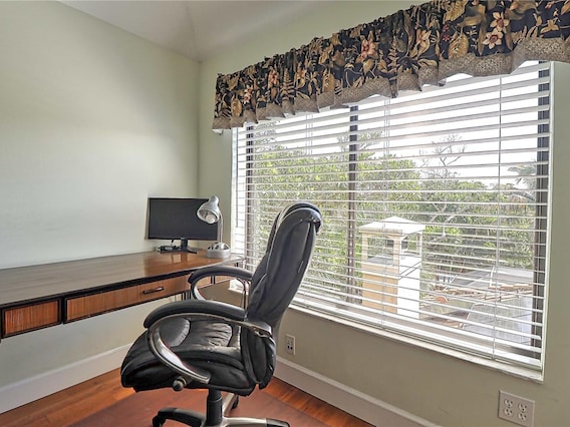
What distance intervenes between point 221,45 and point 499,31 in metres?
1.81

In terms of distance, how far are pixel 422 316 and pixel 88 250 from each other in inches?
79.8

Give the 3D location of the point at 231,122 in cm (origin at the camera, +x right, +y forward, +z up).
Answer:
(-38, 226, 65)

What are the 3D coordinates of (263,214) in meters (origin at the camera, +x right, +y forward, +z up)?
(-0.16, 2.29, 0.00)

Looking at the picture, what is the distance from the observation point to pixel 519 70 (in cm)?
131

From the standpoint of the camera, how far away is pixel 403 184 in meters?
1.63

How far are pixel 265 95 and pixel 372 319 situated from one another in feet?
4.92

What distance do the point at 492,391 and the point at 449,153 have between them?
105cm

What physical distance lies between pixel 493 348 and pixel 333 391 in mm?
873

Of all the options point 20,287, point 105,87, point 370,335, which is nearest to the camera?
point 20,287

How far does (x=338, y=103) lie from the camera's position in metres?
1.69

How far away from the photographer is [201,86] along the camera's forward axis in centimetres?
262

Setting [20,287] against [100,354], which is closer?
[20,287]

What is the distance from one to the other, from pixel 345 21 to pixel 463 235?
1308mm

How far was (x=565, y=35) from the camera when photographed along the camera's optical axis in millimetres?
1110

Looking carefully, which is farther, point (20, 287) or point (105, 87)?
point (105, 87)

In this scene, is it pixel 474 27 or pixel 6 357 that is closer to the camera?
pixel 474 27

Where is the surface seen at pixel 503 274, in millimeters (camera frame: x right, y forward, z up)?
(942, 1359, -262)

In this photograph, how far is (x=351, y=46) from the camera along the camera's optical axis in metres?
1.63

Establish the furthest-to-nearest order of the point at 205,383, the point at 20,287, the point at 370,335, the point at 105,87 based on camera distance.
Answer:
the point at 105,87, the point at 370,335, the point at 20,287, the point at 205,383

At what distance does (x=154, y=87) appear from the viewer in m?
2.35

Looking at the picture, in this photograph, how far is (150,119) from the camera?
91.9 inches

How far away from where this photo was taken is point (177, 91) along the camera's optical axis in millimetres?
2488
